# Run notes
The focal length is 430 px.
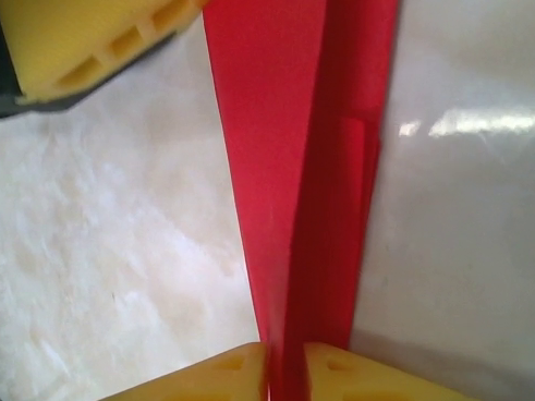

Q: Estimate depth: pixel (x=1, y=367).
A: 24.8 cm
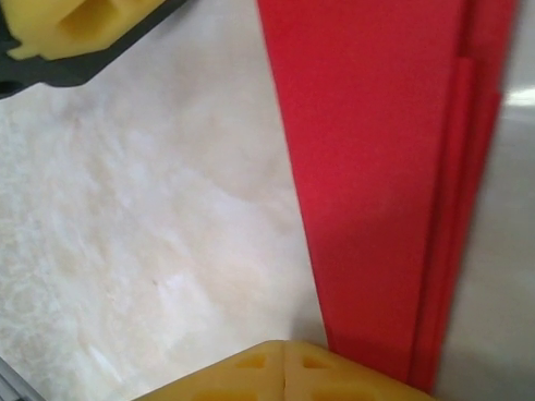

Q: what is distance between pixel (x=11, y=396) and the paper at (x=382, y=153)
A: 38.3 cm
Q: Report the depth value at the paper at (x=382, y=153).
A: 6.5 cm
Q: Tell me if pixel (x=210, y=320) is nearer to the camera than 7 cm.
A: No
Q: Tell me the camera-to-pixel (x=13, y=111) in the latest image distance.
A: 19.9 cm
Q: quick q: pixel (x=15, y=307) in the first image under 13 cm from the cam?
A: No
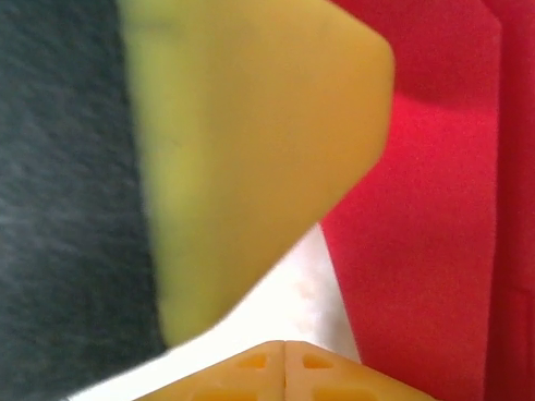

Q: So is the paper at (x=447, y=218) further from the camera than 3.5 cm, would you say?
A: Yes
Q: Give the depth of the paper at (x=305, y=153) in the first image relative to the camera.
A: 8.6 cm
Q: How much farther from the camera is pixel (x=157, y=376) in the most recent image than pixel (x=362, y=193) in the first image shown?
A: 8.7 cm
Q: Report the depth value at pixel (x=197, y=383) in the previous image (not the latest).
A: 7.2 cm
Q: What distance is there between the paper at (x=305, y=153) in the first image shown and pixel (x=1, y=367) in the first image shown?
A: 25.0 cm
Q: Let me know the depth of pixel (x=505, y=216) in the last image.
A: 6.6 cm
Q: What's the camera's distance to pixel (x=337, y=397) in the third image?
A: 7.0 cm
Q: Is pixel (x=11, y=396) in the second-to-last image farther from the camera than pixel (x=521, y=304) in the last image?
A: Yes
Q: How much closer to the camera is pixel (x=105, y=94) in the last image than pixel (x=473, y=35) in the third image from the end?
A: 3.5 cm
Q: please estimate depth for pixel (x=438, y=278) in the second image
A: 6.3 cm
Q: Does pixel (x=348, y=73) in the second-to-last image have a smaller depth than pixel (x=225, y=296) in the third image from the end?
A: Yes
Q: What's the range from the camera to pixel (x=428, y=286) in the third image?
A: 7.7 cm
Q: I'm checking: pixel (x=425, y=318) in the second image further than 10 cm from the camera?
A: No
